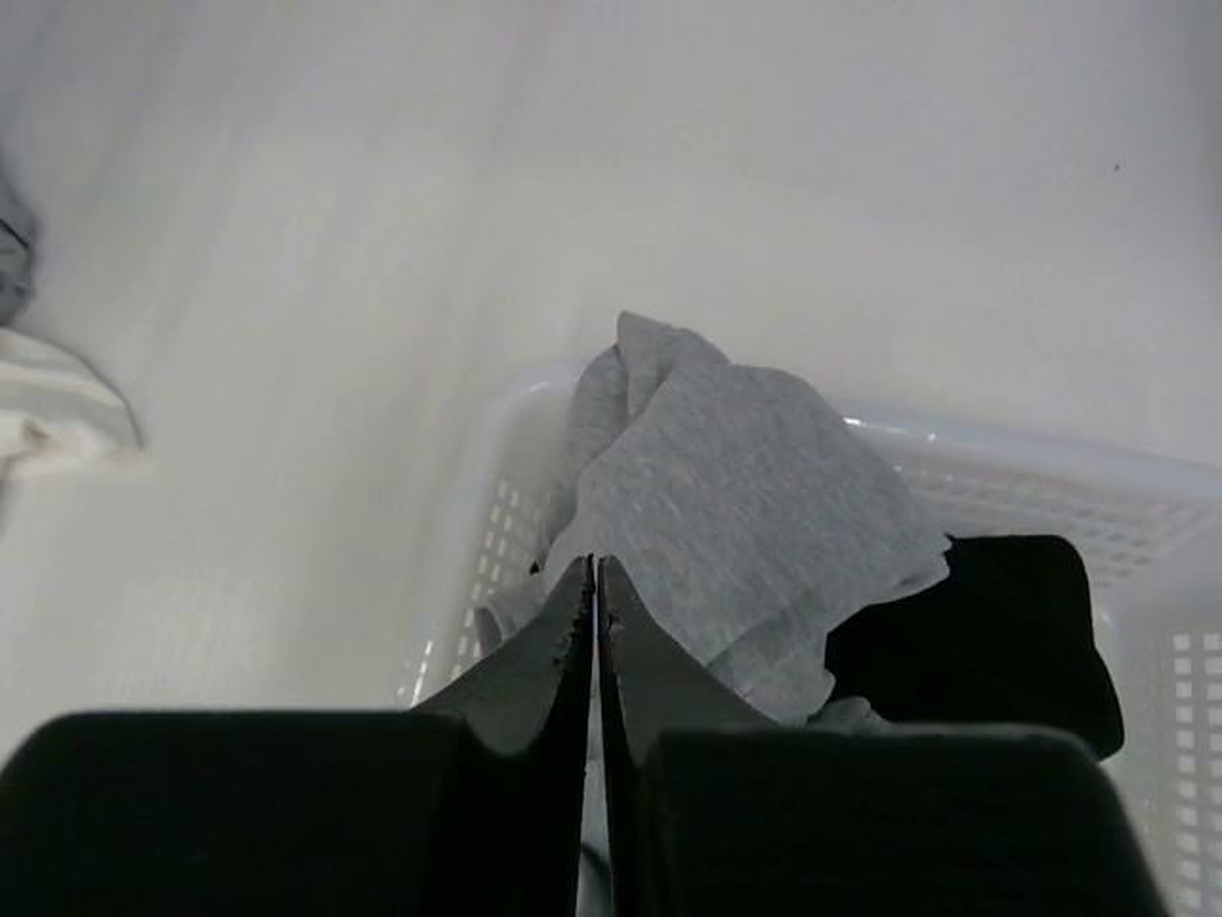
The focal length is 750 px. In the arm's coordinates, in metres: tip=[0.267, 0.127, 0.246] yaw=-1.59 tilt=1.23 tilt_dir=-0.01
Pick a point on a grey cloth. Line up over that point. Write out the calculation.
Grey cloth: pixel (745, 516)
Where the gripper would land: (607, 673)
Offset right in the image ≈ 0.042 m
Offset up in the image ≈ 0.030 m
Image right, in the arm's axes = (cos(yaw), sin(yaw)) = (cos(-1.59), sin(-1.59)) = (-0.019, -1.000)
Image up, in the arm's axes = (-sin(yaw), cos(yaw)) = (1.000, -0.019)
Move = offset right · image right + offset up · image up = 0.042 · (-0.019, -1.000) + 0.030 · (1.000, -0.019) = (0.029, -0.043) m
New position = tip + move = (0.267, 0.127) + (0.029, -0.043) = (0.296, 0.084) m
Length of the move = √(0.029² + (-0.043)²) = 0.052 m
Already lined up (within 0.02 m)? 0.052 ≥ 0.02, so no
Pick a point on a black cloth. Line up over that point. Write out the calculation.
Black cloth: pixel (993, 631)
Where the gripper would land: (607, 673)
Offset right in the image ≈ 0.149 m
Offset up in the image ≈ 0.007 m
Image right, in the arm's axes = (cos(yaw), sin(yaw)) = (cos(-1.59), sin(-1.59)) = (-0.019, -1.000)
Image up, in the arm's axes = (-sin(yaw), cos(yaw)) = (1.000, -0.019)
Move = offset right · image right + offset up · image up = 0.149 · (-0.019, -1.000) + 0.007 · (1.000, -0.019) = (0.004, -0.149) m
New position = tip + move = (0.267, 0.127) + (0.004, -0.149) = (0.271, -0.022) m
Length of the move = √(0.004² + (-0.149)²) = 0.149 m
Already lined up (within 0.02 m)? 0.149 ≥ 0.02, so no
